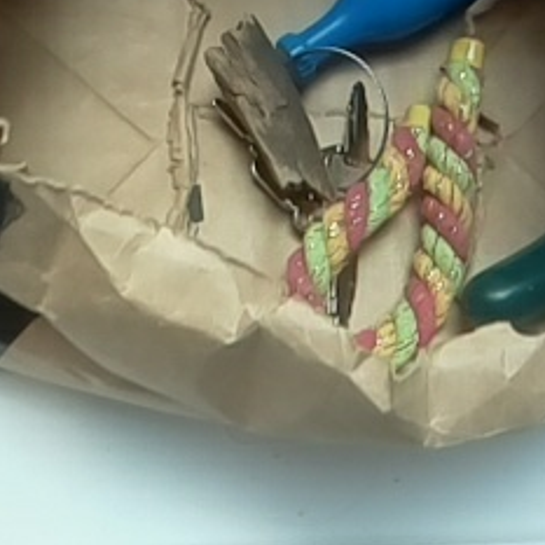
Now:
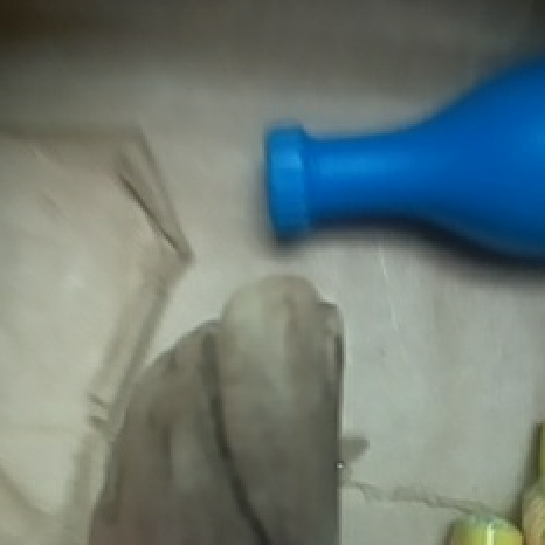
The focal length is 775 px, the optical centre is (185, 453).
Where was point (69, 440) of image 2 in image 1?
[164, 105]
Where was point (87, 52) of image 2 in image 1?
out of view
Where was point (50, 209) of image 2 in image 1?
[138, 1]
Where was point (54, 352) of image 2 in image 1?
[150, 66]
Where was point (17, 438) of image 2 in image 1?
[138, 109]
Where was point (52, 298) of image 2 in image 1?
[146, 42]
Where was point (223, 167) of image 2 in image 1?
out of view
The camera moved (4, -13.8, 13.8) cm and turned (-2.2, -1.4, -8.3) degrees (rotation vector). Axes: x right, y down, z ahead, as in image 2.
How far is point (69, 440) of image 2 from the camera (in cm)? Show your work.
Match in image 1: (164, 105)
Lens distortion: small
Corrected for the turn = (164, 105) rotated by (2.2, 1.4, 8.3) degrees = (236, 71)
Parallax in y = 71 - 440 = -369 px
Pixels from centre = 71 - 453 = -382 px
Depth = (focal length * move down - pixels from centre * move ahead) / parallax = (775 * (-13.8) - (-382) * 13.8) / (-369) = (-10695 - (-5271.6)) / (-369) = -5423.4 / (-369) = 14.7 cm
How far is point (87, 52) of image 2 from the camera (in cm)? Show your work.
Match in image 1: out of view, so can't triangulate
Estimated depth ≈ 13.9 cm
